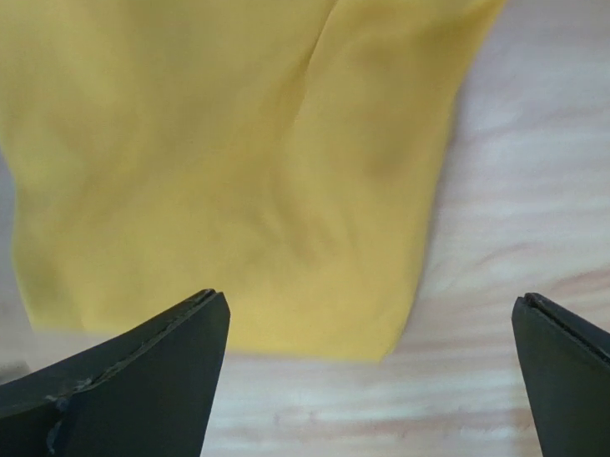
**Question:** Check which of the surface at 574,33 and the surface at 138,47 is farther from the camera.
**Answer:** surface at 138,47

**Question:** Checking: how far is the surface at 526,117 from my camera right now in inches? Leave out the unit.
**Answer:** 10.0

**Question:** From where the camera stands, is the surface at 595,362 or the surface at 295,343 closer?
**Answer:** surface at 595,362

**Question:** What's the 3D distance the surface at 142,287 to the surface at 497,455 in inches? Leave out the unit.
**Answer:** 9.8

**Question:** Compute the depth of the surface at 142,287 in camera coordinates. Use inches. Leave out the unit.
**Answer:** 12.8

